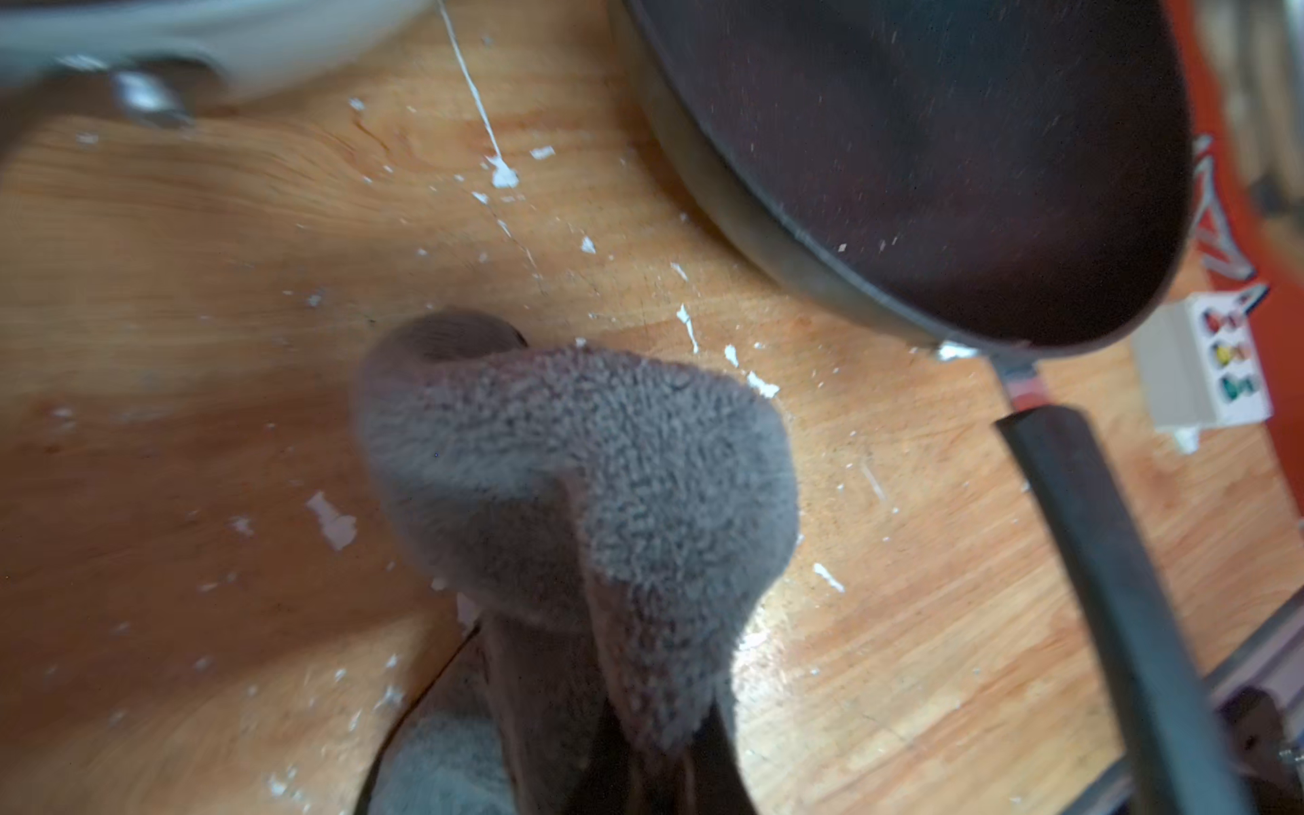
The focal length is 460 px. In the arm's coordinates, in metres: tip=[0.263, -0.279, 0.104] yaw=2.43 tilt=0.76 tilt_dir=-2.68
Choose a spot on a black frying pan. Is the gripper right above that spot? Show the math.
Black frying pan: pixel (917, 141)
Spot straight below the gripper: (581, 584)
Error right in the image ≈ 0.195 m
Error up in the image ≈ 0.230 m
Image right, in the arm's axes = (cos(yaw), sin(yaw)) = (cos(2.43), sin(2.43)) = (-0.757, 0.653)
Image up, in the arm's axes = (-sin(yaw), cos(yaw)) = (-0.653, -0.757)
Move = error right × image right + error up × image up = 0.195 × (-0.757, 0.653) + 0.230 × (-0.653, -0.757) = (-0.298, -0.047) m
New position = tip + move = (0.263, -0.279) + (-0.298, -0.047) = (-0.035, -0.326) m
Length of the move = √((-0.298)² + (-0.047)²) = 0.302 m
Lined up (within 0.02 m)? 0.302 ≥ 0.02, so no
